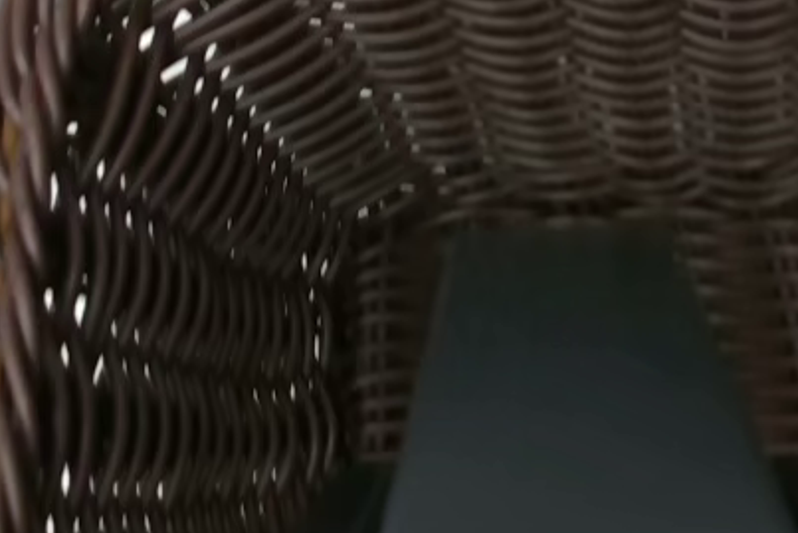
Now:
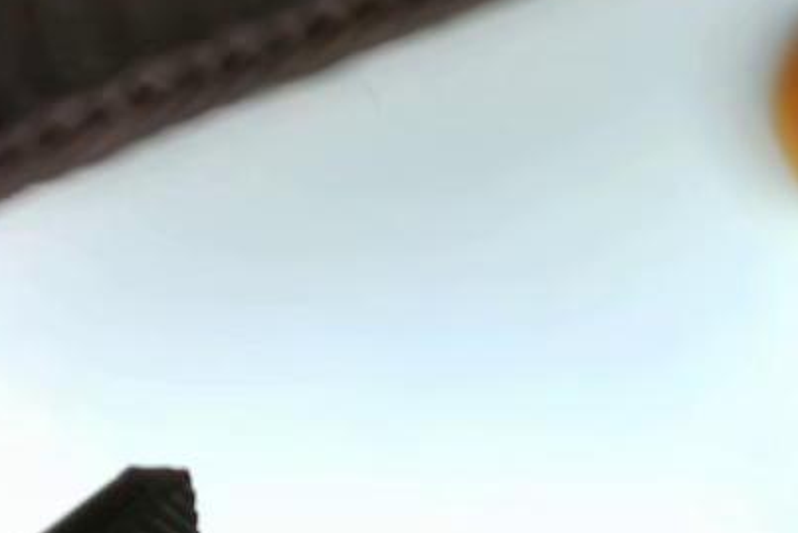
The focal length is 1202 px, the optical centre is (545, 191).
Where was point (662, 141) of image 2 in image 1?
out of view
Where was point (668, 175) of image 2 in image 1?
out of view
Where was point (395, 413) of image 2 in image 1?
out of view
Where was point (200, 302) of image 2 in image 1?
out of view
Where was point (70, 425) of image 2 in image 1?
out of view
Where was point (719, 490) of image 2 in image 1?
out of view
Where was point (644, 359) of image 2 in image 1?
out of view
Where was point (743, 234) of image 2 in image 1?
out of view
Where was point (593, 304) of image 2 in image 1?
out of view
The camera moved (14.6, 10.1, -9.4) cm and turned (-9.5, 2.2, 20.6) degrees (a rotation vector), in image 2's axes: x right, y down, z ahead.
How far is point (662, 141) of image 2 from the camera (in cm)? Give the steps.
Same point in image 1: out of view, so can't triangulate
Depth by eye ~ 34.5 cm
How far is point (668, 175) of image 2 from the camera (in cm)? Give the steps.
Same point in image 1: out of view, so can't triangulate
Depth by eye ~ 34.4 cm
